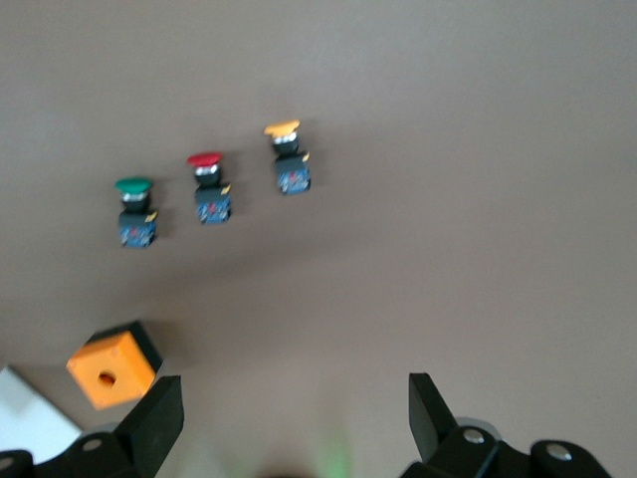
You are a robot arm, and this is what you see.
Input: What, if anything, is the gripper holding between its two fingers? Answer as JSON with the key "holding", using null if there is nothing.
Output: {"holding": null}
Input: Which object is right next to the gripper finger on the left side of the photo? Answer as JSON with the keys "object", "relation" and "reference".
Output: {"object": "orange and black block with a round hole", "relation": "next to", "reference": "left gripper finger"}
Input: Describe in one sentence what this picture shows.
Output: Three small button-like parts with green, red and yellow caps sit in a slanting row on a plain grey surface, with an orange and black block, part of a white object and two black gripper fingers nearer the bottom.
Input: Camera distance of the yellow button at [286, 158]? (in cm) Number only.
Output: 43.5
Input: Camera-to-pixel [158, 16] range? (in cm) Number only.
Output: 39.8
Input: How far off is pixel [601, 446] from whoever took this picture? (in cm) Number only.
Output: 63.8
